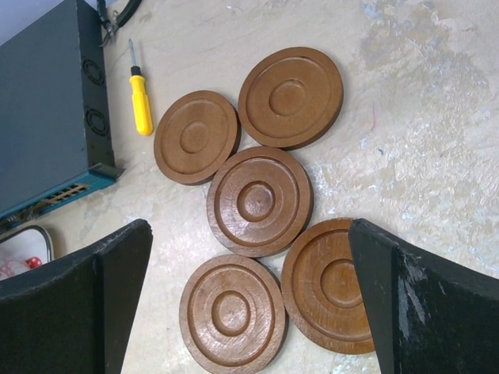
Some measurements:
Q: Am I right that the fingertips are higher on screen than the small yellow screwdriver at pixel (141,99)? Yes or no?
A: no
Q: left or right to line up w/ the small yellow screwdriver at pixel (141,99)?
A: left
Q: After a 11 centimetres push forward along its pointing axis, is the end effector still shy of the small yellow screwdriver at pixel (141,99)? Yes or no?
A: yes
